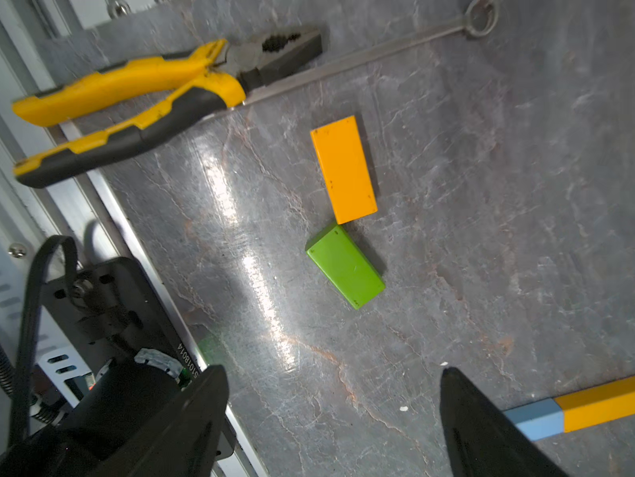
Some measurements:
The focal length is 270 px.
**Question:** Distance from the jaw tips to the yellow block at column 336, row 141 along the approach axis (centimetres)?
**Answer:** 11.1 cm

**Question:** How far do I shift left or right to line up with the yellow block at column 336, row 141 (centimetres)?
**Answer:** right 0.4 cm

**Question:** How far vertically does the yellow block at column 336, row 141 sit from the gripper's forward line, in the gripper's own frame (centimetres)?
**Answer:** up 6.0 cm

